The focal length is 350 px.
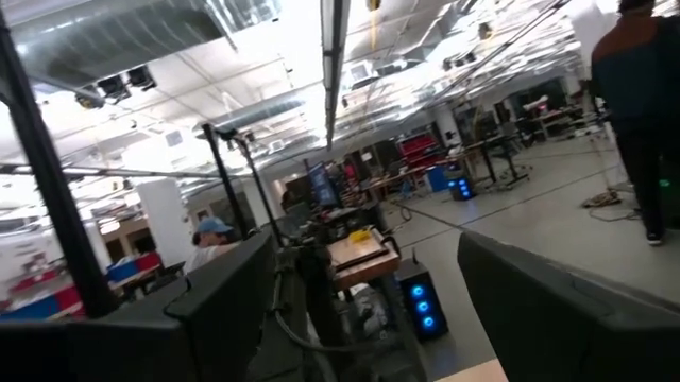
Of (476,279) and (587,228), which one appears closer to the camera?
(476,279)

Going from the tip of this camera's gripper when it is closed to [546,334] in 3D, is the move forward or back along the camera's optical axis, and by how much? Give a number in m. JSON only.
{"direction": "back", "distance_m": 0.040}

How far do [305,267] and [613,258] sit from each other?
118.70 inches

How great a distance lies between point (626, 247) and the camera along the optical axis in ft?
8.795

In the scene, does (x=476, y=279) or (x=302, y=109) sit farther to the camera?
(x=302, y=109)

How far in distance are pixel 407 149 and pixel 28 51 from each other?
4.823m

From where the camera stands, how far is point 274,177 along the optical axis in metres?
5.570

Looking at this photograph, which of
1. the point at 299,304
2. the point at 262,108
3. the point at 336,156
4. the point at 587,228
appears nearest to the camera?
the point at 299,304

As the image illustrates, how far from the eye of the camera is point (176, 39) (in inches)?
95.65

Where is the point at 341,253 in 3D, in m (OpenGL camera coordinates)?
(0.018, -0.398, -2.137)

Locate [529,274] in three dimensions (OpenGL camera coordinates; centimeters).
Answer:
(4.2, -1.9, -7.5)

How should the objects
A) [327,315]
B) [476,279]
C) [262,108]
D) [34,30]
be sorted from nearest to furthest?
[476,279] → [327,315] → [34,30] → [262,108]

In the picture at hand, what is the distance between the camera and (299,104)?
17.362 feet

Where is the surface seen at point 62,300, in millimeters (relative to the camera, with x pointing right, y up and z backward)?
(-2703, -1098, -3343)

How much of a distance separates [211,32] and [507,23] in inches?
177.10

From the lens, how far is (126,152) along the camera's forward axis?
495.1cm

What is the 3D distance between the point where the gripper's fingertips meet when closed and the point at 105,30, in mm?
2785

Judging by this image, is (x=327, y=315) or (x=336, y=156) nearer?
(x=327, y=315)

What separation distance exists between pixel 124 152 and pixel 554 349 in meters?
5.820

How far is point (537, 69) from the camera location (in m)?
5.611

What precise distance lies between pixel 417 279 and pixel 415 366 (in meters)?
0.646

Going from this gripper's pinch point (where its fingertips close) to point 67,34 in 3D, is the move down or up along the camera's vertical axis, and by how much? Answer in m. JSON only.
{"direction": "up", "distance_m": 0.996}

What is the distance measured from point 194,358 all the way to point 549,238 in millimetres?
3916

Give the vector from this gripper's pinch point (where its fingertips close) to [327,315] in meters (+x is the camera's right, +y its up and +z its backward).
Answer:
(-0.028, -0.186, -0.445)

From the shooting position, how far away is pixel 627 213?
10.705 feet

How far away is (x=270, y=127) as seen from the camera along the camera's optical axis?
216.71 inches

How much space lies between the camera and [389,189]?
5.961 meters
